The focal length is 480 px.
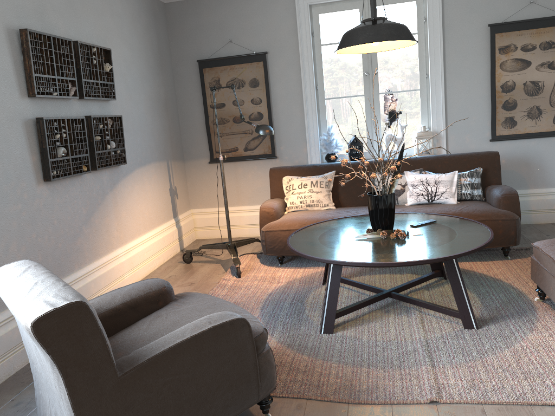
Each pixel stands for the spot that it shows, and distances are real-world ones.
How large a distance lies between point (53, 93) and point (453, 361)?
2.94 m

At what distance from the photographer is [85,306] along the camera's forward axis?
4.93 feet

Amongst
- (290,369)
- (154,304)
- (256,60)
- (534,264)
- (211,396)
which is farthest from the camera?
(256,60)

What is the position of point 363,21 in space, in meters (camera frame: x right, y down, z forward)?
(0.52, -1.10, 2.89)

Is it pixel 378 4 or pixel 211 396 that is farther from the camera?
pixel 378 4

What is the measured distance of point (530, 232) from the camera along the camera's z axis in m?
4.62

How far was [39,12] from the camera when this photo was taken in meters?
3.20

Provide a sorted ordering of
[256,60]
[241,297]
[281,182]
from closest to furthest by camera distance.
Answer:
[241,297]
[281,182]
[256,60]

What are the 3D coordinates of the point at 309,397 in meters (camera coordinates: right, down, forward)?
(0.15, 0.89, 2.22)

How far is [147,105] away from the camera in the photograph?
468 cm

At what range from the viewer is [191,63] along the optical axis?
531 centimetres

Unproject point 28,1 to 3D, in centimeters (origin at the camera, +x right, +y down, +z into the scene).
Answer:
(-161, -131, 311)

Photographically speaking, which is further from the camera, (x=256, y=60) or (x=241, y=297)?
(x=256, y=60)

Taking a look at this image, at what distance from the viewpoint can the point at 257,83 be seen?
17.0 feet

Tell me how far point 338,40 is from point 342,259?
3.10 metres

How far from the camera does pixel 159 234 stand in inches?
186

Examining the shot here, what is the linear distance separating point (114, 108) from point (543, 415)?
144 inches

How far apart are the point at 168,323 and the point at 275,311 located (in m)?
1.15

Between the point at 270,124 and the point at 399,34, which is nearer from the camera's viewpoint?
the point at 399,34

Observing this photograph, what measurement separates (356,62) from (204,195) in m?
2.25

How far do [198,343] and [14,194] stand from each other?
71.1 inches

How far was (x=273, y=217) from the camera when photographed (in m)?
4.26

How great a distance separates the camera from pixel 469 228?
309 centimetres
